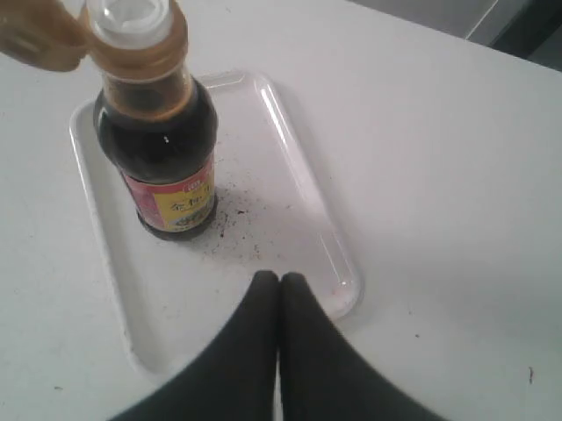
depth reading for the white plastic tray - 35.0 centimeters.
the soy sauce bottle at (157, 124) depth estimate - 20.7 centimeters.
